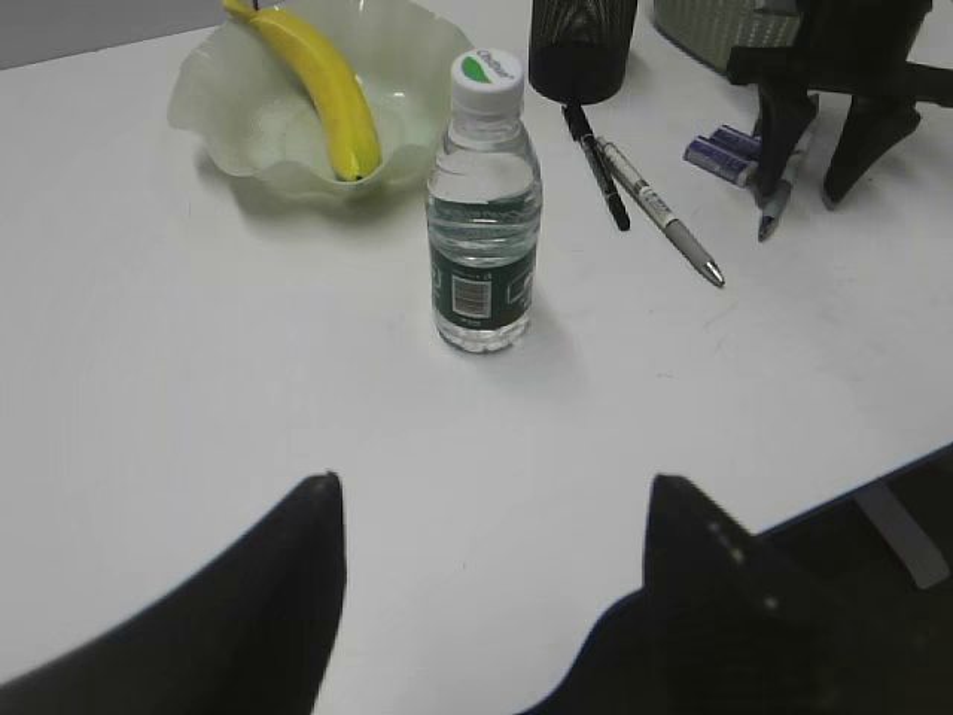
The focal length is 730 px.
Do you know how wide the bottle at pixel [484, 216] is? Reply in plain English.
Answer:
Around 56mm, I'd say.
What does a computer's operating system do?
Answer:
It manages the computer's hardware and lets other programs run on it.
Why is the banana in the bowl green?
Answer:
The banana in the bowl is actually yellow, not green.
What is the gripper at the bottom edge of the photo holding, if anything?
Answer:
Nothing, its fingers are empty
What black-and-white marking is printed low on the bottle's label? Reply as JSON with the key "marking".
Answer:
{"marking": "barcode"}
